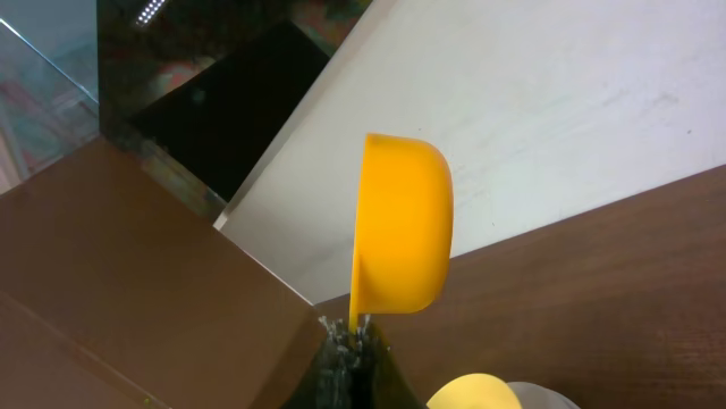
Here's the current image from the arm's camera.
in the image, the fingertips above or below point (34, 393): Above
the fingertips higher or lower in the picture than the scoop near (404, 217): Lower
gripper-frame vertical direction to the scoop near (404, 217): Up
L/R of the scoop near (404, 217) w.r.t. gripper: Right
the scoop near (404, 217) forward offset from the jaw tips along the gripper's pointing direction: 2.0 centimetres
